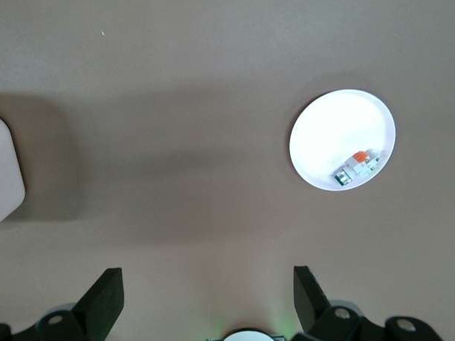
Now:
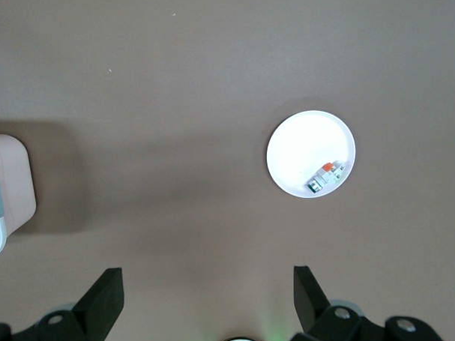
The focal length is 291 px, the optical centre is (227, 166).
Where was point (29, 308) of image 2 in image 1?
[27, 294]
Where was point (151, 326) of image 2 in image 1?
[155, 315]
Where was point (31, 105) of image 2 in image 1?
[10, 75]
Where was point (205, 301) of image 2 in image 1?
[213, 293]
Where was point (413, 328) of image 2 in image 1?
on the gripper
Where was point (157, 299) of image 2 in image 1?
[162, 289]
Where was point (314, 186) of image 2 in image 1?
[342, 179]
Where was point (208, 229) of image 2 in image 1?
[218, 221]
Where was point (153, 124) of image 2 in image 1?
[156, 101]
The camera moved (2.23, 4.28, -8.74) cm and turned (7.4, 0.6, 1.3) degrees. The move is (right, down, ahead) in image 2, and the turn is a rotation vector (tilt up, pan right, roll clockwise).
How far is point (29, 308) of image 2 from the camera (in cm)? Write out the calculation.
In image 1: (27, 294)
Lens distortion: small
With the camera's turn undone = (27, 294) rotated by (-7.4, -0.6, -1.3) degrees = (12, 348)
Disparity in y = 348 − 308 = 40 px
Pixels from centre = 348 − 166 = 182 px
Depth = (focal length × move down − pixels from centre × move ahead) ÷ disparity = (291 × 4.28 − 182 × (-8.74)) ÷ 40 = (1245.48 − (-1590.68)) ÷ 40 = 2836.16 ÷ 40 = 70.9 cm
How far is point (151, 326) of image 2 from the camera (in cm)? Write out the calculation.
In image 1: (155, 315)
Lens distortion: small
With the camera's turn undone = (155, 315) rotated by (-7.4, -0.6, -1.3) degrees = (150, 368)
Disparity in y = 368 − 326 = 42 px
Pixels from centre = 368 − 166 = 202 px
Depth = (focal length × move down − pixels from centre × move ahead) ÷ disparity = (291 × 4.28 − 202 × (-8.74)) ÷ 42 = (1245.48 − (-1765.48)) ÷ 42 = 3010.96 ÷ 42 = 71.7 cm
